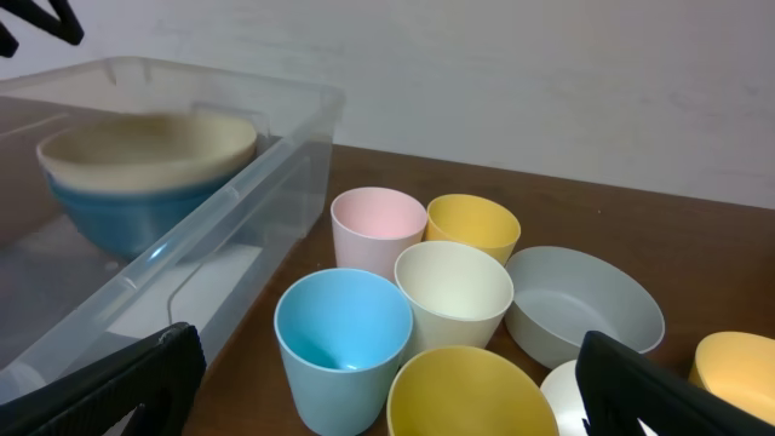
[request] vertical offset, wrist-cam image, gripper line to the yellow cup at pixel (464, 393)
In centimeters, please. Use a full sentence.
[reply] For the arm to point straight at the yellow cup at pixel (464, 393), its up/down shift in the gripper's own frame is 10.4 cm down.
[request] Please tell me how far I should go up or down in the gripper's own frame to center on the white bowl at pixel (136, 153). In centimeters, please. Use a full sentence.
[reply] The TCP, moving up or down in the gripper's frame to center on the white bowl at pixel (136, 153), needs to go 3.1 cm down.
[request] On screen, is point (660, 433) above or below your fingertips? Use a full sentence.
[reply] Point (660, 433) appears below the fingertips in the picture.
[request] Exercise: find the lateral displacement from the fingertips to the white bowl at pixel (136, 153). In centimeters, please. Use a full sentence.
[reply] With respect to the gripper tips, the lateral displacement of the white bowl at pixel (136, 153) is 24.5 cm to the left.
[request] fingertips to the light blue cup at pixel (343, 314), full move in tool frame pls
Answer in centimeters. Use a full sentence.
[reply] Using the gripper's own axes, the move from the fingertips to the light blue cup at pixel (343, 314) is 2.8 cm to the left, 10.0 cm down and 14.3 cm forward.
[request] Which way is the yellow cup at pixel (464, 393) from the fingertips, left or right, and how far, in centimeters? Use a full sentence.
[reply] Relative to the jaws, the side-to-side position of the yellow cup at pixel (464, 393) is 4.3 cm to the right.
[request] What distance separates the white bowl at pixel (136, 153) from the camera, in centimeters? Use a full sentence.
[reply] The depth of the white bowl at pixel (136, 153) is 38.2 cm.
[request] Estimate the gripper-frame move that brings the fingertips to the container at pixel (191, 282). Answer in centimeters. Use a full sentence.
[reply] The hand-frame displacement from the fingertips to the container at pixel (191, 282) is 10.6 cm to the left, 5.1 cm down and 10.8 cm forward.
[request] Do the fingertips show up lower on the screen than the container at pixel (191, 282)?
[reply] Yes.
